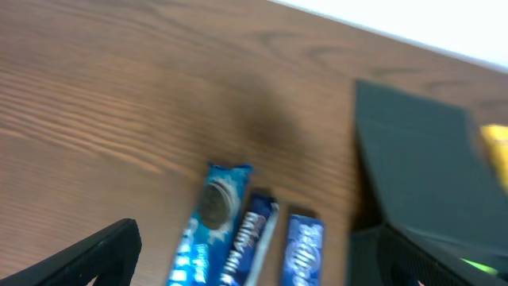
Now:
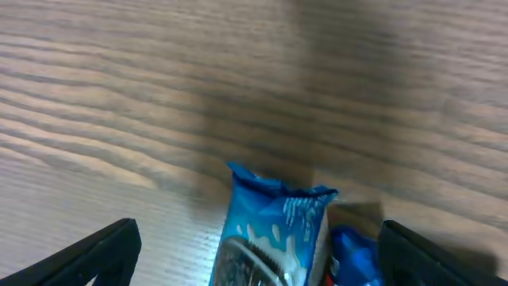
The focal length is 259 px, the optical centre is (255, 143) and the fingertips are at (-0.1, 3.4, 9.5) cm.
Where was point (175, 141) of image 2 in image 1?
[180, 153]
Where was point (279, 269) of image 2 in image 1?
[229, 192]
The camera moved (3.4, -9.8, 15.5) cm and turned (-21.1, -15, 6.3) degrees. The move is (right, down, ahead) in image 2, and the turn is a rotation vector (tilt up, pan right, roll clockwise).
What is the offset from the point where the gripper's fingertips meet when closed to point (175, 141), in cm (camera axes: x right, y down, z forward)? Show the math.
In image 1: (180, 153)
Lens distortion: small
With the camera's turn undone = (180, 153) rotated by (21.1, 15, -6.3) degrees = (245, 60)
Shift in y = 60 − 141 = -81 px
Pixels from centre = 60 − 143 = -83 px
Depth = (focal length × move down − pixels from centre × move ahead) / shift = (259 × (-9.8) − (-83) × 15.5) / (-81) = (-2538.2 − (-1286.5)) / (-81) = -1251.7 / (-81) = 15.5 cm
Right of the camera = (x − centre x) × depth / focal length = (175 − 255) × 15.5 / 259 = -4.8 cm
Down from the camera = (y − centre y) × depth / focal length = (141 − 143) × 15.5 / 259 = -0.1 cm
From the fingertips = (right, down, depth) − fingertips = (-4.8, -0.1, 15.5) − (-0.1, 3.4, 9.5) = (-4.7, -3.5, 6.0) cm
Between the fingers? no
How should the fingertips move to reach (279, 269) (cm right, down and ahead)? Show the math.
In image 1: (229, 192)
Lens distortion: small
With the camera's turn undone = (229, 192) rotated by (21.1, 15, -6.3) degrees = (298, 94)
Shift in y = 94 − 269 = -175 px
Pixels from centre = 94 − 143 = -49 px
Depth = (focal length × move down − pixels from centre × move ahead) / shift = (259 × (-9.8) − (-49) × 15.5) / (-175) = (-2538.2 − (-759.5)) / (-175) = -1778.7 / (-175) = 10.2 cm
Right of the camera = (x − centre x) × depth / focal length = (279 − 255) × 10.2 / 259 = 0.9 cm
Down from the camera = (y − centre y) × depth / focal length = (269 − 143) × 10.2 / 259 = 5.0 cm
From the fingertips = (right, down, depth) − fingertips = (0.9, 5.0, 10.2) − (-0.1, 3.4, 9.5) = (1.0, 1.6, 0.7) cm
Between the fingers? maybe
